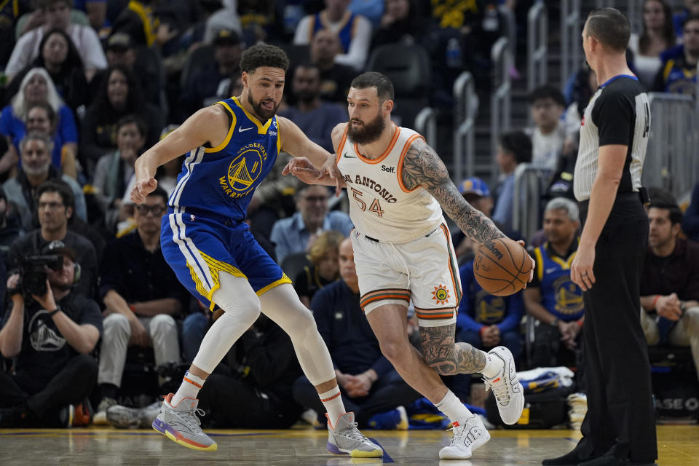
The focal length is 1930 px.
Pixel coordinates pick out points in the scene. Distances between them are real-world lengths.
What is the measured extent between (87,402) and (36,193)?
208 centimetres

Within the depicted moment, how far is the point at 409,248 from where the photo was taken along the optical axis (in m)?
11.0

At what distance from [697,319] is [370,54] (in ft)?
34.4

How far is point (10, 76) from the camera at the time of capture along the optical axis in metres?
22.9

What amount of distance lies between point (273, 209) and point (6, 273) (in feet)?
12.1

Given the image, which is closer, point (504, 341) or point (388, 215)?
point (388, 215)

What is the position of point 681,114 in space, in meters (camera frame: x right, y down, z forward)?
(3.28, -1.17, 19.11)

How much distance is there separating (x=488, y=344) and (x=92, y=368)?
10.8 ft

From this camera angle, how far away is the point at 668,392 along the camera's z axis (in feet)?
50.5

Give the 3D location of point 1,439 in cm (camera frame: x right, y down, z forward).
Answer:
(-232, 138, 1292)

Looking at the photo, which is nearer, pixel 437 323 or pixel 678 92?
pixel 437 323

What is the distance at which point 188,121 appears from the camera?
10.9m

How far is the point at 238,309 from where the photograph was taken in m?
10.7

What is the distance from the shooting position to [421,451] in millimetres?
11906

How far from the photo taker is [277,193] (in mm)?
19266

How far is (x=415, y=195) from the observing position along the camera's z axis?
10.9m

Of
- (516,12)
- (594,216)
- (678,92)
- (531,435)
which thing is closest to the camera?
(594,216)

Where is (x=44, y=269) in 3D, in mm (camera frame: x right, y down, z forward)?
(-2332, 275, 14766)

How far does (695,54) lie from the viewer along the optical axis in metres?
20.7

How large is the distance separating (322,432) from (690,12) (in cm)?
1007

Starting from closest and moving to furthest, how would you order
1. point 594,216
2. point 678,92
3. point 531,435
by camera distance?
point 594,216 < point 531,435 < point 678,92

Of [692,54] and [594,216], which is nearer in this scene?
[594,216]

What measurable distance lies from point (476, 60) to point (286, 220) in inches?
297
